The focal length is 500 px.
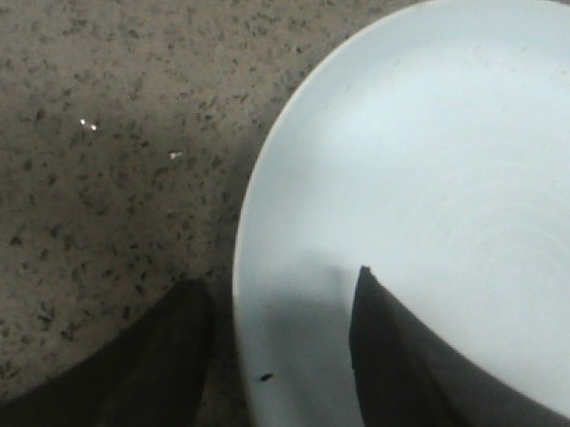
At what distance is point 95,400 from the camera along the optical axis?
72 millimetres

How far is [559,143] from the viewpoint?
0.585 ft

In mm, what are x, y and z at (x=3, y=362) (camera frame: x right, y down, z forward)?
(-67, 35, 122)

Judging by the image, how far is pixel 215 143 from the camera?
14.8cm

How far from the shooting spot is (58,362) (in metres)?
0.124

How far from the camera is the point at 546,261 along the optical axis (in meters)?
0.165

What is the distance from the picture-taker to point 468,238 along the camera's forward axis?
16.0cm

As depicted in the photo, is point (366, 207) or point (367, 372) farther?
point (366, 207)

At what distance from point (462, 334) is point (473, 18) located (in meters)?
0.102

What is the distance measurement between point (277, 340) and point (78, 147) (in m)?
0.075

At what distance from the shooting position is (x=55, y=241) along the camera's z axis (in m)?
0.131

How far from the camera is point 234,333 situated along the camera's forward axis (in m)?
0.136

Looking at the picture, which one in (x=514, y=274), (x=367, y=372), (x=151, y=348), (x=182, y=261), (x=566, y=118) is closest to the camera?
(x=151, y=348)

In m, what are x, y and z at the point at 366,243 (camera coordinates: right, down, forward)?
(0.024, 0.009, 0.150)

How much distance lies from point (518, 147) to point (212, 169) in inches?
4.13

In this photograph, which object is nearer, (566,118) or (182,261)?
(182,261)

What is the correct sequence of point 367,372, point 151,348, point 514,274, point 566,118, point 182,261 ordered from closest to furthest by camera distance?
point 151,348 < point 367,372 < point 182,261 < point 514,274 < point 566,118

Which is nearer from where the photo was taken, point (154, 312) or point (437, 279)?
point (154, 312)

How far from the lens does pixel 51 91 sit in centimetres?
14.1

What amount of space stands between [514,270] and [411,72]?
71 mm

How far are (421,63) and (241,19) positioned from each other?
2.35 inches

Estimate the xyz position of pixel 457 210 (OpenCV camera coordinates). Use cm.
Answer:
(5.5, -0.1, 16.1)

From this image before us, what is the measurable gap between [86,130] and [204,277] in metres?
0.052
